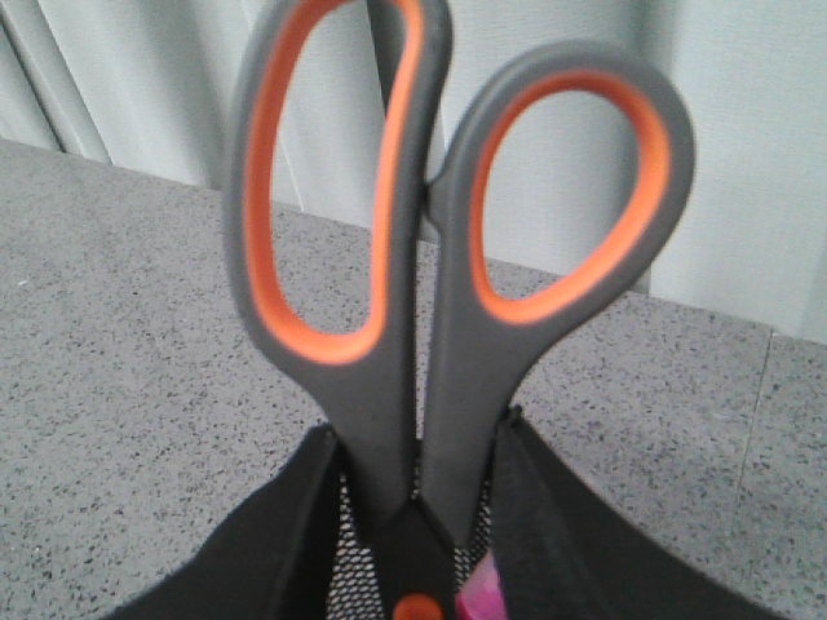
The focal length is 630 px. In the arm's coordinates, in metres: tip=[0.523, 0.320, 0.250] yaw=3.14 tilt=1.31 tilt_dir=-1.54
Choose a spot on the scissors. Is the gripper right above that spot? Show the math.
Scissors: pixel (439, 271)
Spot straight below the gripper: (422, 468)
Offset right in the picture ≈ 0.007 m
Offset up in the picture ≈ 0.003 m
Picture right, in the arm's axes = (cos(yaw), sin(yaw)) = (cos(3.14), sin(3.14)) = (-1.000, 0.002)
Picture up, in the arm's axes = (-sin(yaw), cos(yaw)) = (-0.002, -1.000)
Move = offset right × picture right + offset up × picture up = 0.007 × (-1.000, 0.002) + 0.003 × (-0.002, -1.000) = (-0.007, -0.003) m
New position = tip + move = (0.523, 0.320) + (-0.007, -0.003) = (0.516, 0.317) m
Distance to move = √((-0.007)² + (-0.003)²) = 0.008 m
Lined up (within 0.02 m)? 0.008 < 0.02, so yes
